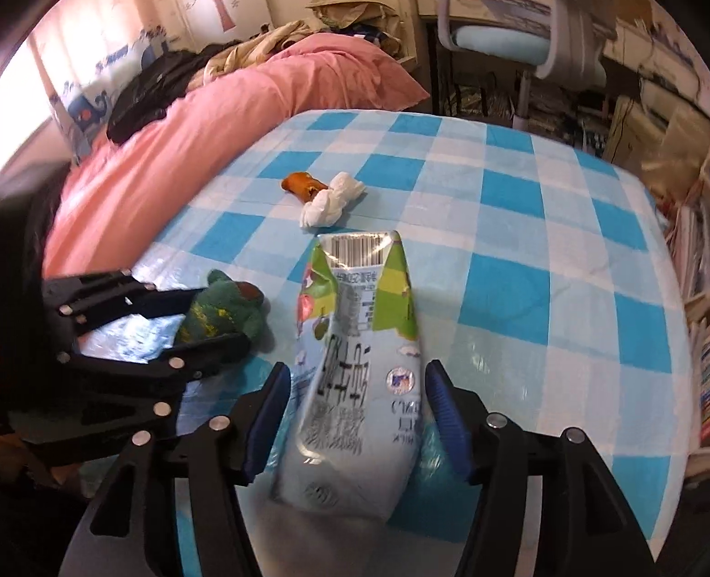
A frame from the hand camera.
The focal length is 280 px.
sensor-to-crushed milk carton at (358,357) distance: 10.9 centimetres
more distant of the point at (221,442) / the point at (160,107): the point at (160,107)
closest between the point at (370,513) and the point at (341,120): the point at (370,513)
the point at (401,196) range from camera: 22.0 centimetres
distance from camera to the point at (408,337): 11.1 centimetres
